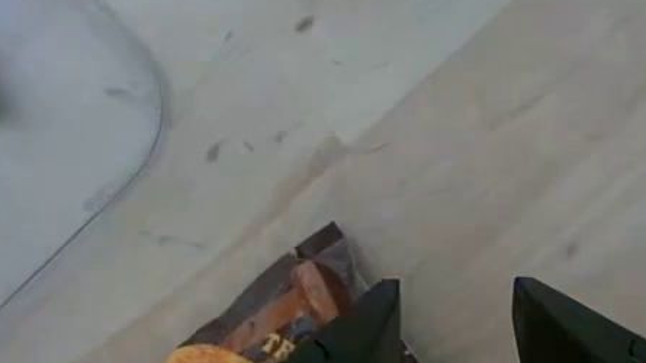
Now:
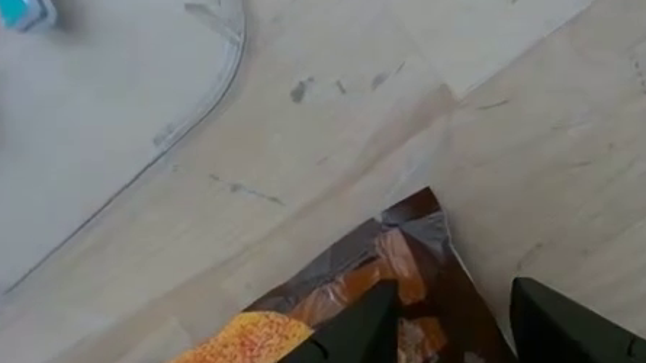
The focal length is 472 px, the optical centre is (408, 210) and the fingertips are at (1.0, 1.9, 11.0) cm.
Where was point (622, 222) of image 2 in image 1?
[484, 234]
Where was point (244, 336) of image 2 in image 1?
out of view
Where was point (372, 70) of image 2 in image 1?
[273, 129]
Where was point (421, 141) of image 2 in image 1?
[320, 184]
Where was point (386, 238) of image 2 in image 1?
[301, 269]
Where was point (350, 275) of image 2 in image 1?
[273, 304]
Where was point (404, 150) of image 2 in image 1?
[306, 193]
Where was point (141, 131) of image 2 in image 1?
[69, 198]
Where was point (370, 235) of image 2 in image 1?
[287, 268]
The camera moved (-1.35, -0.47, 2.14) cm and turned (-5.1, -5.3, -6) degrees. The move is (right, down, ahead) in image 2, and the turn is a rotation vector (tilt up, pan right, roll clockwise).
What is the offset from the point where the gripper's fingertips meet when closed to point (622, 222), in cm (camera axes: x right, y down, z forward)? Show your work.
In image 1: (484, 234)
Lens distortion: small
With the camera's turn undone = (484, 234) rotated by (5.1, 5.3, 6) degrees = (529, 202)
Disparity in x = 529 - 622 = -93 px
Pixels from centre = 529 - 408 = 121 px
Depth = (focal length * move right - pixels from centre * move ahead) / disparity = (472 * (-1.35) - 121 * 2.14) / (-93) = (-637.2 - 258.94) / (-93) = -896.14 / (-93) = 9.6 cm
Right of the camera = (x - centre x) * depth / focal length = (622 - 408) * 9.6 / 472 = 4.4 cm
Down from the camera = (y - centre y) * depth / focal length = (222 - 210) * 9.6 / 472 = 0.2 cm
Offset = (right, down, depth) - fingertips = (4.4, 0.2, 9.6) - (1.0, 1.9, 11.0) = (3.4, -1.7, -1.4) cm
Between the fingers? no
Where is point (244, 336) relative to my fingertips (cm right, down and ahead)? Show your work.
In image 1: out of view, so can't triangulate
Depth by eye: about 10.4 cm
Right of the camera = (x - centre x) * depth / focal length = (244 - 408) * 10.4 / 472 = -3.6 cm
Down from the camera = (y - centre y) * depth / focal length = (336 - 210) * 10.4 / 472 = 2.8 cm
Offset = (right, down, depth) - fingertips = (-3.6, 2.8, 10.4) - (1.0, 1.9, 11.0) = (-4.6, 0.9, -0.6) cm
Between the fingers? maybe
